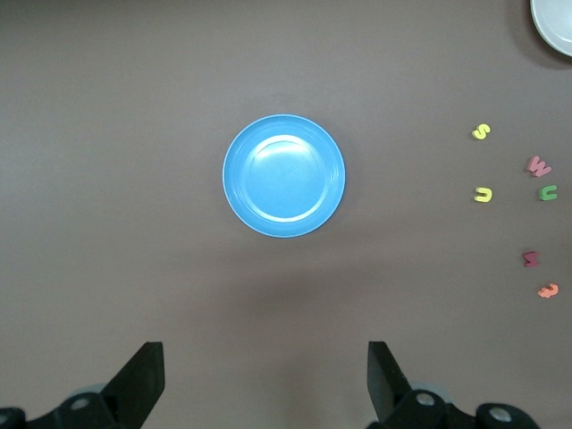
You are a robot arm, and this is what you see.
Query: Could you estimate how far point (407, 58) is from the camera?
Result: 21.5 inches.
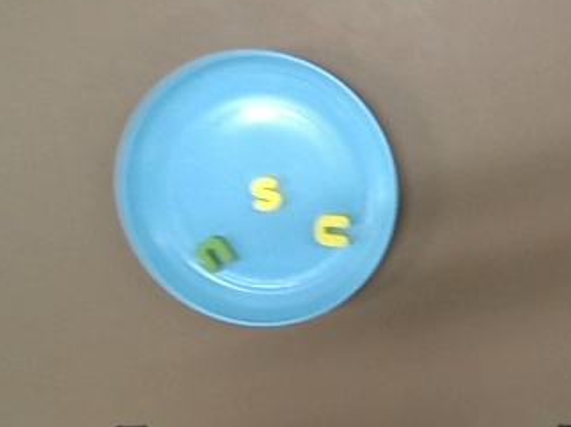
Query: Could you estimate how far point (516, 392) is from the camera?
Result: 20.0 inches.
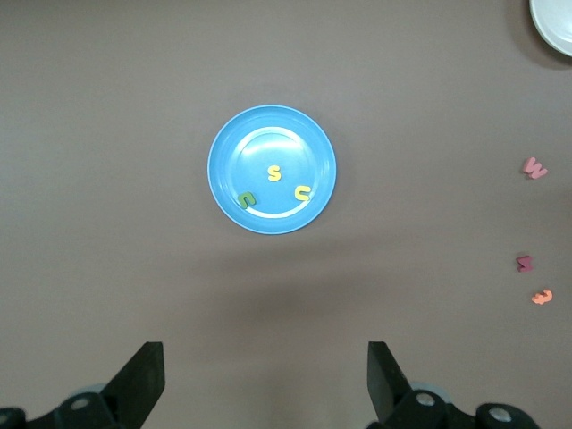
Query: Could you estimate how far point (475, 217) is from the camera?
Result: 22.2 inches.
